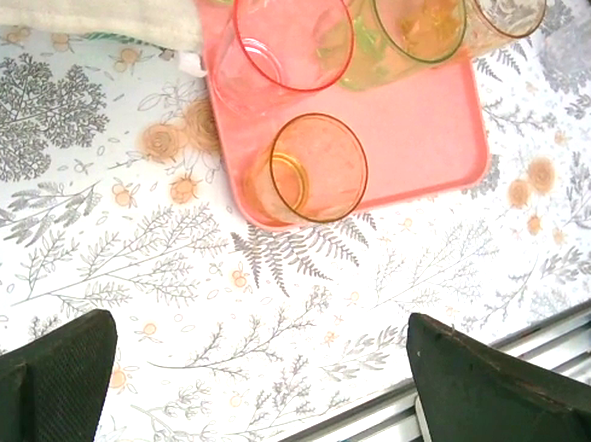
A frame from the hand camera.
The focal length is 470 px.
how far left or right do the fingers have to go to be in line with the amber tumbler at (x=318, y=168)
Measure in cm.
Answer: For the amber tumbler at (x=318, y=168): 4.7 centimetres to the right.
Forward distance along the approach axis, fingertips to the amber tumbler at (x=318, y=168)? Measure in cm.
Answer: The amber tumbler at (x=318, y=168): 22.5 centimetres.
